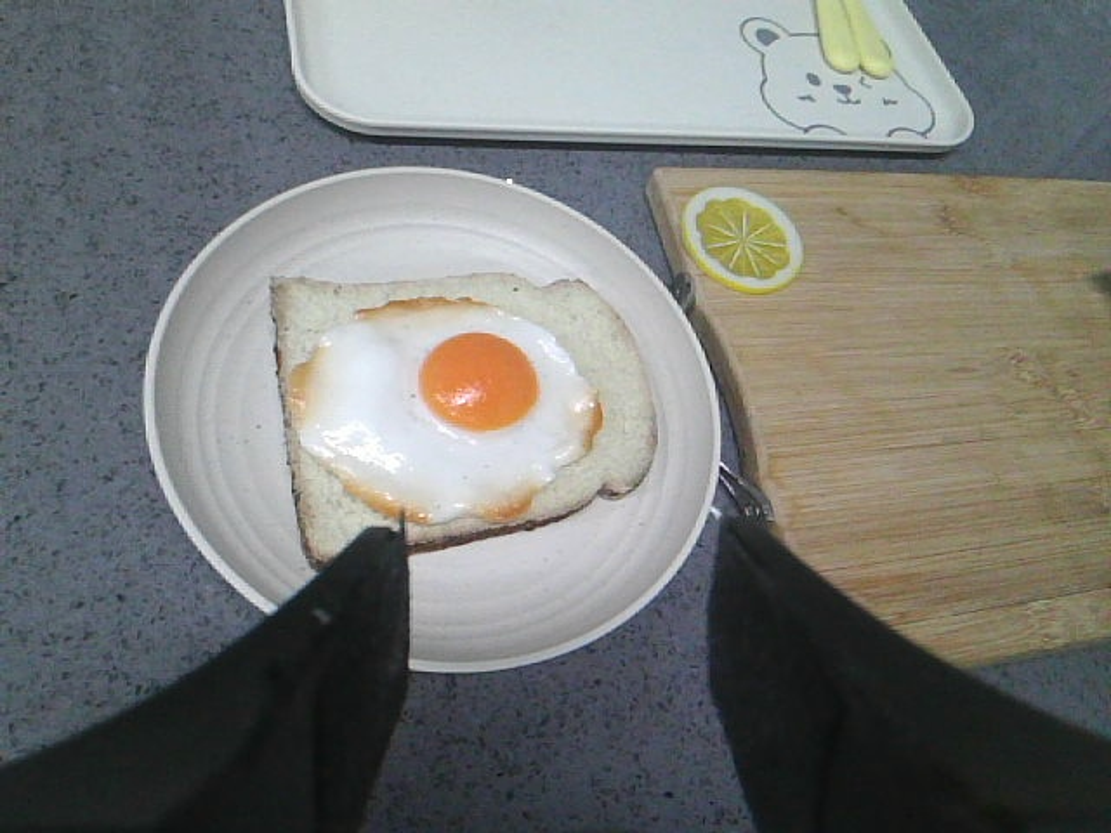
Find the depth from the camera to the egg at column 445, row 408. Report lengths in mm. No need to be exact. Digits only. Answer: 292
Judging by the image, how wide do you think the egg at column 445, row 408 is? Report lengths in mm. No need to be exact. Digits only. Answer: 89
